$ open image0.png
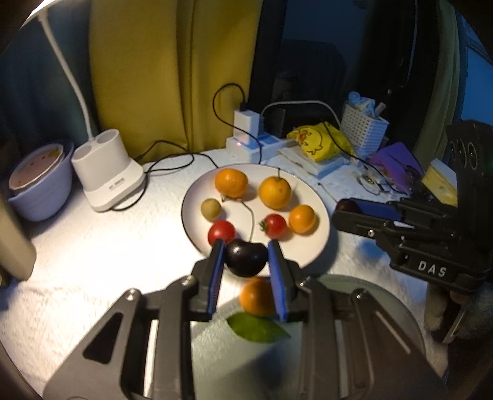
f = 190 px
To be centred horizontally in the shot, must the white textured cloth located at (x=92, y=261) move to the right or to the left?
right

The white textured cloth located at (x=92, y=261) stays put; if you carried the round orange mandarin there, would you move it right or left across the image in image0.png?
left

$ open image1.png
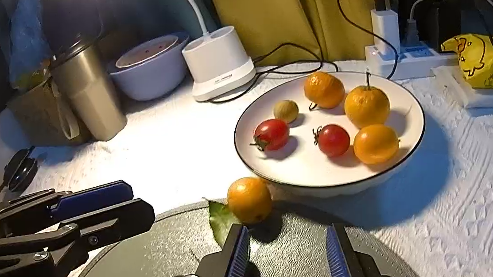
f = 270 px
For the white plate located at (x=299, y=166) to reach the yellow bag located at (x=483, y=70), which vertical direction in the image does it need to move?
up

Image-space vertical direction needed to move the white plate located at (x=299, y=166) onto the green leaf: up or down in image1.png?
down

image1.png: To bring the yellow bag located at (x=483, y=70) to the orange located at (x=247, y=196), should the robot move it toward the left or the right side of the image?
left

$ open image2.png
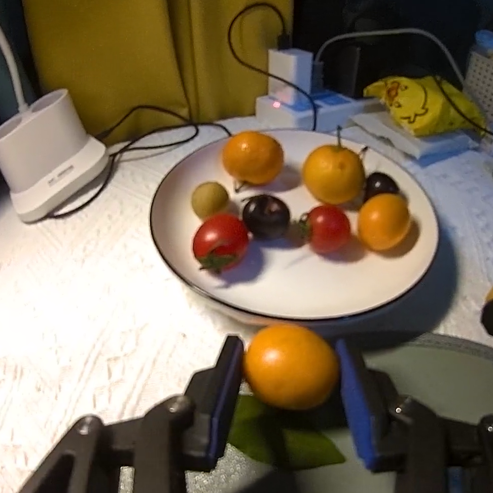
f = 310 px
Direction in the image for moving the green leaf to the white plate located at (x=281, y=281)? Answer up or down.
up

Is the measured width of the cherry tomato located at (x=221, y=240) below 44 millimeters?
yes

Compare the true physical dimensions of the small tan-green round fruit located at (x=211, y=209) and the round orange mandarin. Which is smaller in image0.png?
the small tan-green round fruit

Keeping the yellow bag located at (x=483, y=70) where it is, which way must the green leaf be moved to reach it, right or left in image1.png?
right

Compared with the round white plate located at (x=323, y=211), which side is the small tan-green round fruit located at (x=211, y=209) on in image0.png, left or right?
left

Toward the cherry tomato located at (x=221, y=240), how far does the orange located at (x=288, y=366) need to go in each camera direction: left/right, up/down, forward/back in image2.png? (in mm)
left by 34 millimeters / up by 49 millimeters / forward by 49 millimeters

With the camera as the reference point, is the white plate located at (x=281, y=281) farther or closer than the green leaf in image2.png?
farther

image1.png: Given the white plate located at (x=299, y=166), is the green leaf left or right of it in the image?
left

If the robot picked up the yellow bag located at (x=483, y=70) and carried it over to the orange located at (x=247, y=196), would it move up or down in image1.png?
down

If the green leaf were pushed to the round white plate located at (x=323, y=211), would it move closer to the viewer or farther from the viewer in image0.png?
farther

